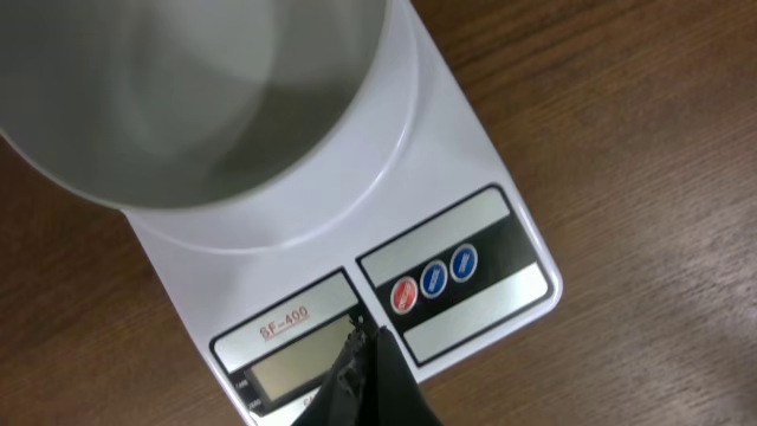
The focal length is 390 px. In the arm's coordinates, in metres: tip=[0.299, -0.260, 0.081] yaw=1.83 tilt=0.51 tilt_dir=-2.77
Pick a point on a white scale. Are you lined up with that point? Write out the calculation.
White scale: pixel (387, 238)
Going straight down, the gripper lands at: (387, 300)
Error right in the image ≈ 0.000 m
Error up in the image ≈ 0.026 m
Image right, in the arm's axes = (cos(yaw), sin(yaw)) = (cos(1.83), sin(1.83)) = (-0.256, 0.967)
Image up, in the arm's axes = (-sin(yaw), cos(yaw)) = (-0.967, -0.256)
Move = error right × image right + error up × image up = 0.000 × (-0.256, 0.967) + 0.026 × (-0.967, -0.256) = (-0.025, -0.007) m
Goal = tip + move = (0.299, -0.260) + (-0.025, -0.007) = (0.274, -0.267) m
Distance to move = √((-0.025)² + (-0.007)²) = 0.026 m
Lined up (within 0.02 m)? 0.026 ≥ 0.02, so no
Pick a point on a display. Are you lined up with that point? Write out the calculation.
Display: pixel (296, 366)
Going straight down, the gripper lands at: (387, 300)
Error right in the image ≈ -0.039 m
Error up in the image ≈ -0.030 m
Image right, in the arm's axes = (cos(yaw), sin(yaw)) = (cos(1.83), sin(1.83)) = (-0.256, 0.967)
Image up, in the arm's axes = (-sin(yaw), cos(yaw)) = (-0.967, -0.256)
Move = error right × image right + error up × image up = -0.039 × (-0.256, 0.967) + (-0.030) × (-0.967, -0.256) = (0.039, -0.030) m
Goal = tip + move = (0.299, -0.260) + (0.039, -0.030) = (0.338, -0.290) m
Distance to move = √(0.039² + (-0.030)²) = 0.049 m
Lined up (within 0.02 m)? 0.049 ≥ 0.02, so no
